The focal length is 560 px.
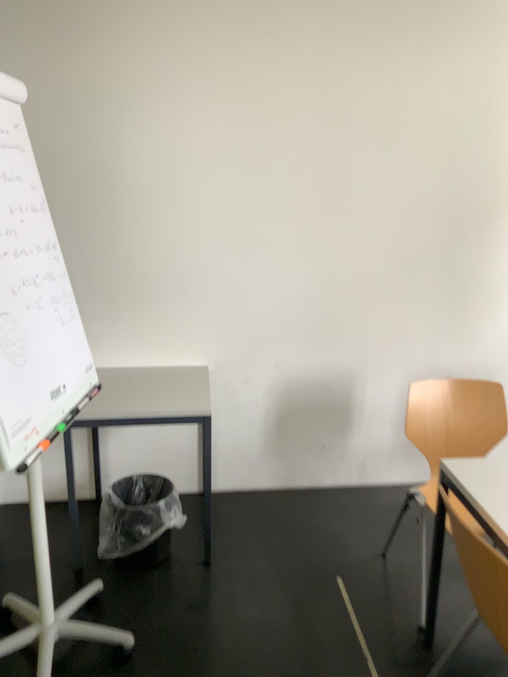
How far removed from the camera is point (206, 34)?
251cm

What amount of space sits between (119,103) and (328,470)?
7.08 feet

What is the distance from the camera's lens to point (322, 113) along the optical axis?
8.66 feet

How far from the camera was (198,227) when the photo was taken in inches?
107

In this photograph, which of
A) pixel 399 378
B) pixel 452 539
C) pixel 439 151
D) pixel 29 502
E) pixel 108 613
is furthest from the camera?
pixel 399 378

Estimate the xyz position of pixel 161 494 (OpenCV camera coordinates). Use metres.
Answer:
(-0.41, 0.72, 2.49)

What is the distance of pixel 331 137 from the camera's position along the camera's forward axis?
8.76 feet

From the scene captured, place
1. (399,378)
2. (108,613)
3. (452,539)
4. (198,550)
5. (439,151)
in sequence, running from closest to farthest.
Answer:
(452,539) < (108,613) < (198,550) < (439,151) < (399,378)

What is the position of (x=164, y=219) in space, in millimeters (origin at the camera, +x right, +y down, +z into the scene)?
(-426, -534, 2689)

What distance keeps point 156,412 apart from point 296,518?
39.1 inches

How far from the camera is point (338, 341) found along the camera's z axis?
2.93m

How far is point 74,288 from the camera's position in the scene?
2.71 meters

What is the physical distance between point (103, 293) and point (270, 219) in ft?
2.93

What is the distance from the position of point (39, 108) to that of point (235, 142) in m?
0.89

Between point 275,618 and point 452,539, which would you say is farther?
point 275,618

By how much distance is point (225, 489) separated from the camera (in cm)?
307

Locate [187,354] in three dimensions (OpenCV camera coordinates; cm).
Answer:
(-33, 12, 286)

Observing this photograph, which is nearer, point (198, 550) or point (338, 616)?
point (338, 616)

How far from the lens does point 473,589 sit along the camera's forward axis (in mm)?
1506

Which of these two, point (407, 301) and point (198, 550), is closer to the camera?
point (198, 550)

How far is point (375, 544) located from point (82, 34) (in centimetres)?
264

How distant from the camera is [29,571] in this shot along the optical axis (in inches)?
94.0

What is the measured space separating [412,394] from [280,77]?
61.1 inches
